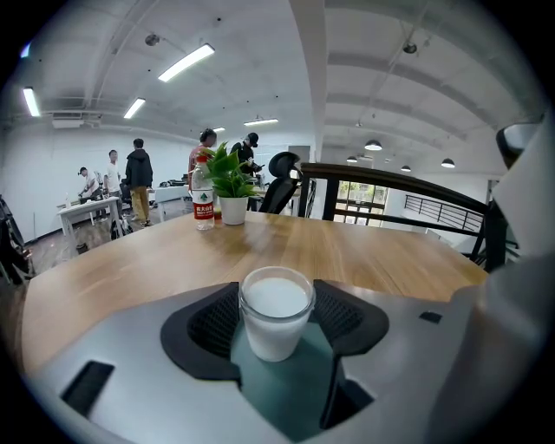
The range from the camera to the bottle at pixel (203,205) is 361 mm.
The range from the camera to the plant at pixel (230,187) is 395 mm.
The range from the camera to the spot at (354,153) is 5817 mm.
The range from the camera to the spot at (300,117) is 4374 mm.
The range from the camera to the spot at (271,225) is 466 mm.
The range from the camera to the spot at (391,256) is 276 mm.
